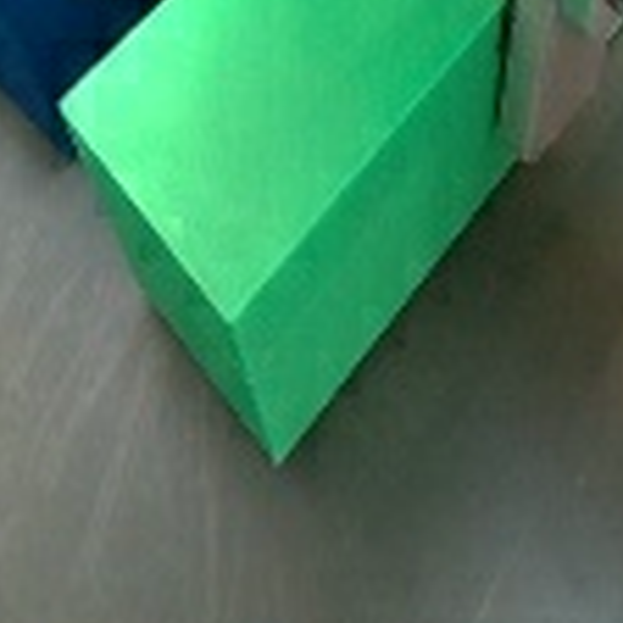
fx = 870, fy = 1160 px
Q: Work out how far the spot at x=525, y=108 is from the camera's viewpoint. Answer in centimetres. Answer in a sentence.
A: Looking through the camera, the spot at x=525, y=108 is about 13.8 cm away.
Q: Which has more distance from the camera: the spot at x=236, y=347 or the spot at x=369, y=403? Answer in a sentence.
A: Of the two, the spot at x=369, y=403 and the spot at x=236, y=347, the farther is the spot at x=369, y=403.
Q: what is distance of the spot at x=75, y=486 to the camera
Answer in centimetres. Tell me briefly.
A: The spot at x=75, y=486 is at a depth of 14.3 cm.
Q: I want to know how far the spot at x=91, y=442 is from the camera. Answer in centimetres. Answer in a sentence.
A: From the lens, the spot at x=91, y=442 is about 14.6 cm away.
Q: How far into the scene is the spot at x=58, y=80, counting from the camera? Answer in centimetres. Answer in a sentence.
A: Looking through the camera, the spot at x=58, y=80 is about 15.5 cm away.
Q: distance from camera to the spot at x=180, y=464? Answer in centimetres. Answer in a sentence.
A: The camera sees the spot at x=180, y=464 at a depth of 14.2 cm.
